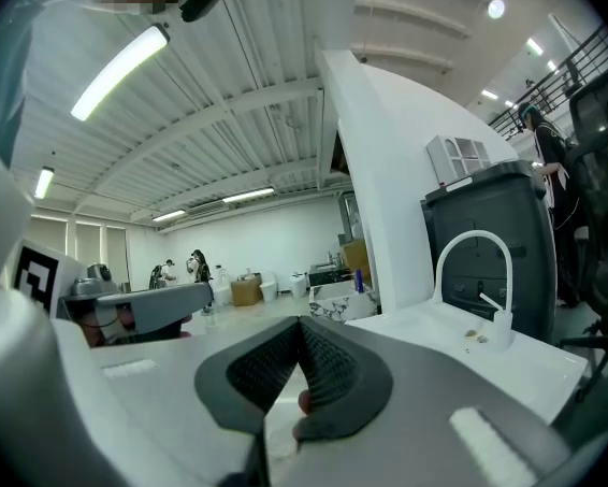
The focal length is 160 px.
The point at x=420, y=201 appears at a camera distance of 73 cm.
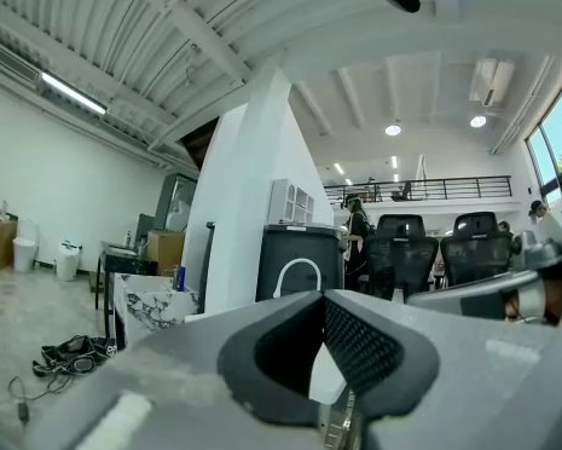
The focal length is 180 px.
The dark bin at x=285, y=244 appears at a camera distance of 122 cm.
